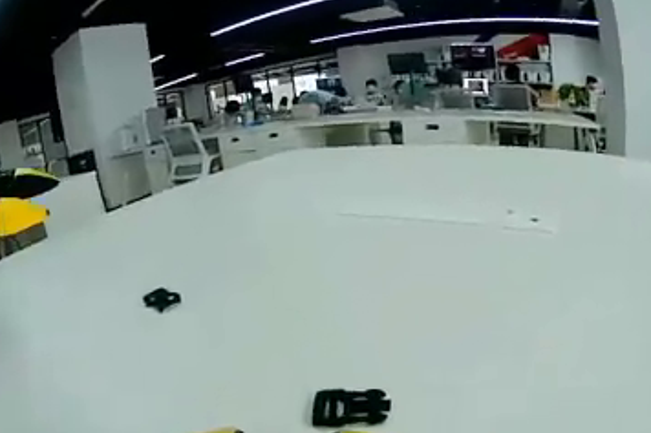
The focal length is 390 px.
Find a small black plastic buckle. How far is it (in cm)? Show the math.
Position in the image: (337, 408)
Endpoints: (313, 408), (390, 408)
Size in the image = 390 - 313 = 77 px
Physical size ≈ 4.0 cm
Distance from the camera = focal length × physical size / size in the image = 390 × 4.0 / 77 = 20.3 cm
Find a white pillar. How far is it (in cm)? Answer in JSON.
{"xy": [105, 92], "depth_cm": 386.1}
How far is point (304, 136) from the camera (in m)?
2.843
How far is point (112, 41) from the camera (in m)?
3.719
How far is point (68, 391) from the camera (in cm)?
23.3
